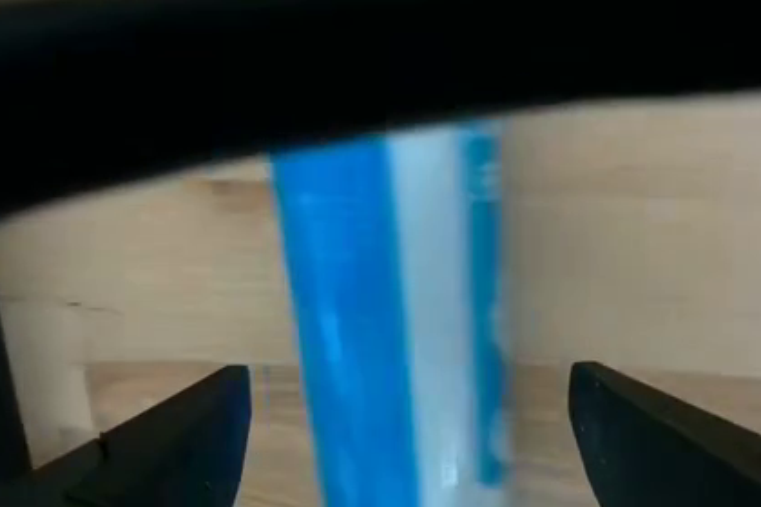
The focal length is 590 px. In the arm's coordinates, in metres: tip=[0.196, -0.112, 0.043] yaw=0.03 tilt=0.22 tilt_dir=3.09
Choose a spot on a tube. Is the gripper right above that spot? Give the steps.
Tube: at (385, 325)
Where the gripper would land: (426, 354)
Offset right in the picture ≈ -0.009 m
Offset up in the picture ≈ 0.005 m
Picture right, in the arm's axes = (cos(yaw), sin(yaw)) = (cos(0.03), sin(0.03)) = (1.000, 0.030)
Picture up, in the arm's axes = (-sin(yaw), cos(yaw)) = (-0.030, 1.000)
Move = offset right · picture right + offset up · picture up = -0.009 · (1.000, 0.030) + 0.005 · (-0.030, 1.000) = (-0.009, 0.005) m
New position = tip + move = (0.196, -0.112) + (-0.009, 0.005) = (0.187, -0.107) m
Distance to move = √((-0.009)² + 0.005²) = 0.010 m
Lined up (within 0.02 m)? 0.010 < 0.02, so yes
